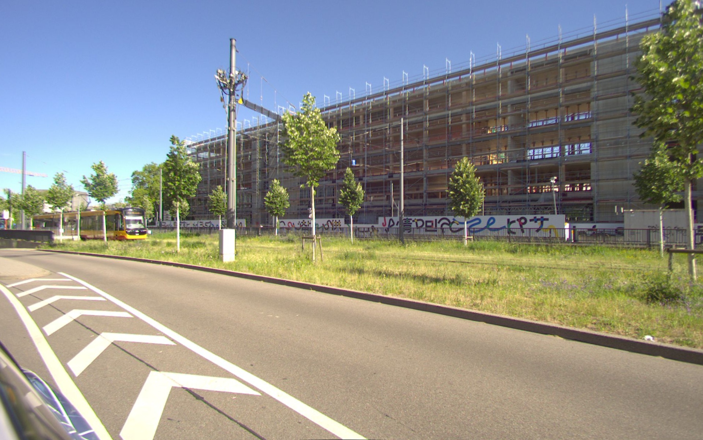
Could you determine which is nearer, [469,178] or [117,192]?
[469,178]

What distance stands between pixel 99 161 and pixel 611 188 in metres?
45.0

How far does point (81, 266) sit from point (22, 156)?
3816cm

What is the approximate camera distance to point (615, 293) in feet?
22.9

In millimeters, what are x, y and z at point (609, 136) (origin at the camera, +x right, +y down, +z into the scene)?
(26405, -8011, 36698)

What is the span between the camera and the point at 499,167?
142 feet

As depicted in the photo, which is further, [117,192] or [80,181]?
[117,192]

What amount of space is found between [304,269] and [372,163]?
50.5 m

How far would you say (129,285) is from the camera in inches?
372

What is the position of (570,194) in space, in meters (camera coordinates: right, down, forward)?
(23.73, -2.51, 38.68)

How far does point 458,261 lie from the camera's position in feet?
53.3

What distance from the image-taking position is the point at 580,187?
42.1 meters

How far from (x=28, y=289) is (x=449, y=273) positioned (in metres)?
11.3

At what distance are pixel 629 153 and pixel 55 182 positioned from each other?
2082 inches

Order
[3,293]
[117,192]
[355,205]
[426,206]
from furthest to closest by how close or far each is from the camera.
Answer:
[426,206]
[355,205]
[117,192]
[3,293]

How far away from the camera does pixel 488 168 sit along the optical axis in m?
44.1

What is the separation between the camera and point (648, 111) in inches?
275

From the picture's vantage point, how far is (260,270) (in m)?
11.1

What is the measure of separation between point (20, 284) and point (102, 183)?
686 inches

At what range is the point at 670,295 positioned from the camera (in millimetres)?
6871

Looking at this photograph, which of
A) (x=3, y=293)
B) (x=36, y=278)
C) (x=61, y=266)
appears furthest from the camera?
(x=61, y=266)

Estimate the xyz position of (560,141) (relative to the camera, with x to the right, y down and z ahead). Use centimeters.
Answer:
(2308, -804, 3925)

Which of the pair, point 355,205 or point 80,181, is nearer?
point 80,181
